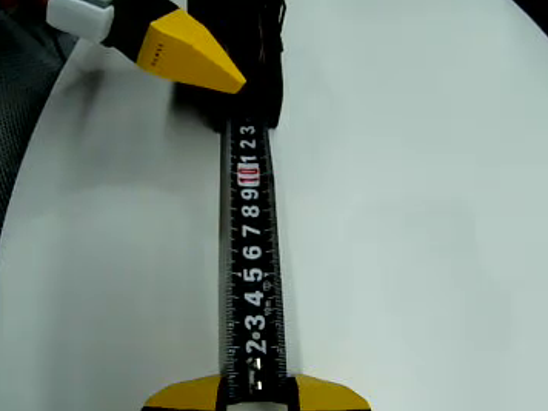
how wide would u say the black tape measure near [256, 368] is roughly 0.02 m
